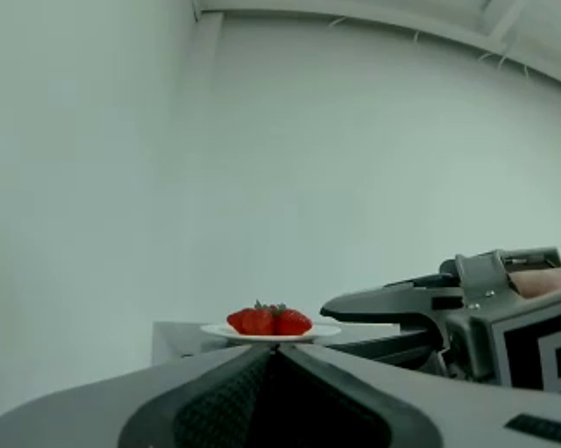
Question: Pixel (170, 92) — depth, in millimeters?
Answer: It's 1042 millimeters away.

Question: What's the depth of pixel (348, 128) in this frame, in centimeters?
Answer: Looks like 118.0 centimeters.

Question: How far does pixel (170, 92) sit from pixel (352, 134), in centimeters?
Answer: 85.9 centimeters

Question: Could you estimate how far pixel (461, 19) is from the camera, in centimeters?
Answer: I'd say 133.5 centimeters.

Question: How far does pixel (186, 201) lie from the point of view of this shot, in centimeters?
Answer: I'd estimate 97.9 centimeters.

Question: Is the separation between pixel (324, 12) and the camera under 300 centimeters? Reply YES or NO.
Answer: YES

